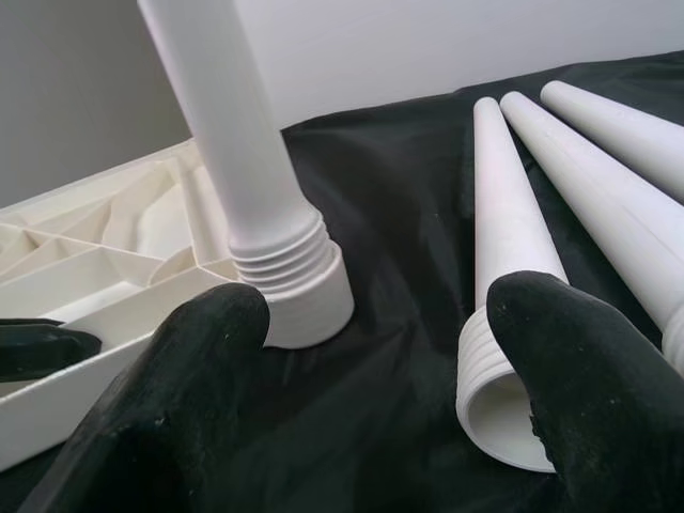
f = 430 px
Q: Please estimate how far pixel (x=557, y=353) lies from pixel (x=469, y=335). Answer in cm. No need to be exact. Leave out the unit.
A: 8
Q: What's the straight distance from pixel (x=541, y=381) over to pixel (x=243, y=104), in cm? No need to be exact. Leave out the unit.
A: 14
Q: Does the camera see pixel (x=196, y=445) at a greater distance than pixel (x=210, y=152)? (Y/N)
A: N
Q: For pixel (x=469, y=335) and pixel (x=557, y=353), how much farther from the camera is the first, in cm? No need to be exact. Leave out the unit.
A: 7
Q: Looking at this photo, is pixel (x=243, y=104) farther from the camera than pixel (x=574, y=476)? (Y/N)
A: Y
